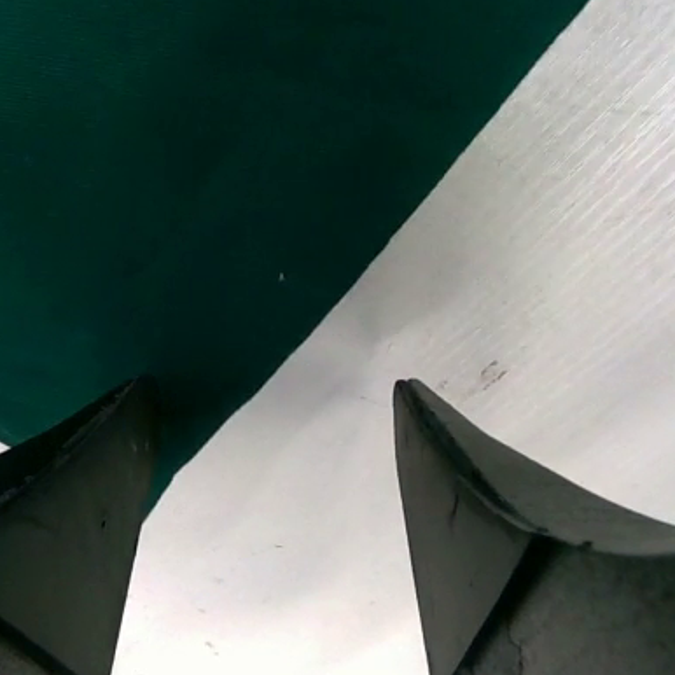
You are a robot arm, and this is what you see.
[request] Are the gripper fingertips closer than 4.9 inches to the green cloth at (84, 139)? (yes/no)
[reply] Yes.
